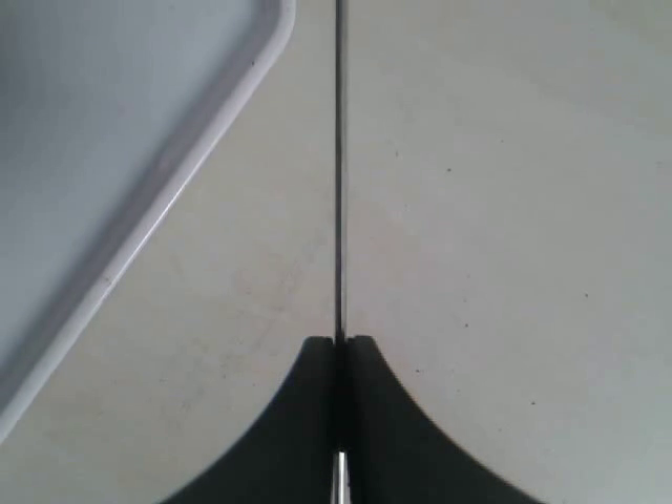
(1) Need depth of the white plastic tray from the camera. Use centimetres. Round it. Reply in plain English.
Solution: It's about 21 centimetres away.
